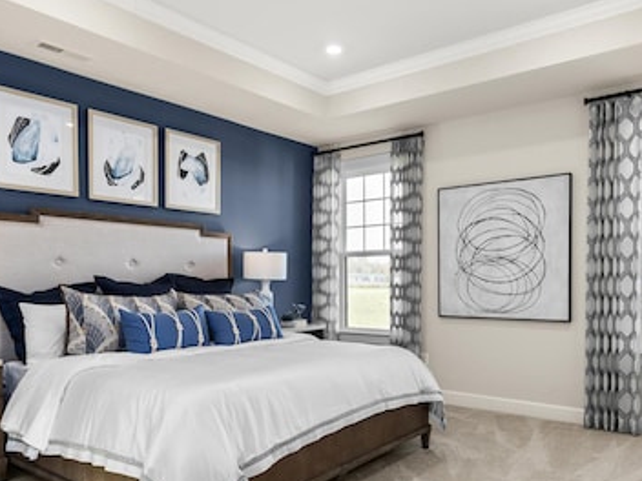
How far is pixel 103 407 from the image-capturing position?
2.65 metres

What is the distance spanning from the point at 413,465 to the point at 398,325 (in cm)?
205

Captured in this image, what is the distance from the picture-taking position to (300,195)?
6078mm

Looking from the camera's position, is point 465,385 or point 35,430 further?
point 465,385

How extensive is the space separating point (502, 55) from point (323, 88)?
1.68m

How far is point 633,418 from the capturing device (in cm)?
386

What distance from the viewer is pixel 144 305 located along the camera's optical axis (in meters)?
3.85

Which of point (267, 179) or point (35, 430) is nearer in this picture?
point (35, 430)

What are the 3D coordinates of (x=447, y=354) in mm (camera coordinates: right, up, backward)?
(1213, -1089, -5070)

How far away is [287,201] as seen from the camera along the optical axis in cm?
593

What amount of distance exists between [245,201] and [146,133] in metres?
1.15

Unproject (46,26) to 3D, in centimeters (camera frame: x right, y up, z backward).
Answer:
(-160, 125, -353)

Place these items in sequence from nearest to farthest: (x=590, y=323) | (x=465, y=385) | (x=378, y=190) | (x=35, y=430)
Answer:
(x=35, y=430) → (x=590, y=323) → (x=465, y=385) → (x=378, y=190)

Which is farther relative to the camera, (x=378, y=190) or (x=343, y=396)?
(x=378, y=190)

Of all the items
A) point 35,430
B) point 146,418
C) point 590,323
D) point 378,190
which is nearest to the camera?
point 146,418

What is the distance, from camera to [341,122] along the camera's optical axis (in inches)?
209

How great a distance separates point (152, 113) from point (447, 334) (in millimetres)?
3239

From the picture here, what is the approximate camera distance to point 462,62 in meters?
4.28

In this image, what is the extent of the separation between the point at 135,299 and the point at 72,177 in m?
1.07

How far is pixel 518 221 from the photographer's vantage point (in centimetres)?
465

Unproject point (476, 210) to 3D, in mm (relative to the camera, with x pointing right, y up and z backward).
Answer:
(1423, 267, -4907)

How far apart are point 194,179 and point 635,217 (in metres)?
3.66

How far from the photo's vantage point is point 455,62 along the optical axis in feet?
14.2
